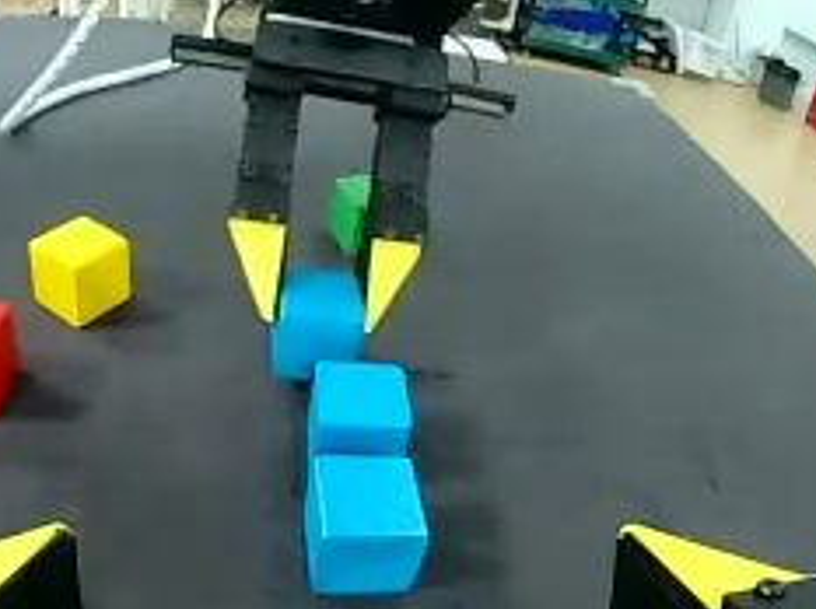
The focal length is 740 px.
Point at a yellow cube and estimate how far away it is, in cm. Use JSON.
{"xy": [82, 260], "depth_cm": 27.4}
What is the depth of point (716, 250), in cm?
44.3
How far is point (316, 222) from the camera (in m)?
0.389
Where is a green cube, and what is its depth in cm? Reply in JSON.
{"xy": [337, 215], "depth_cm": 37.0}
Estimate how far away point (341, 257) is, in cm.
36.5
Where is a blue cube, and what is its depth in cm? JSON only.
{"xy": [362, 505], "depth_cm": 19.8}
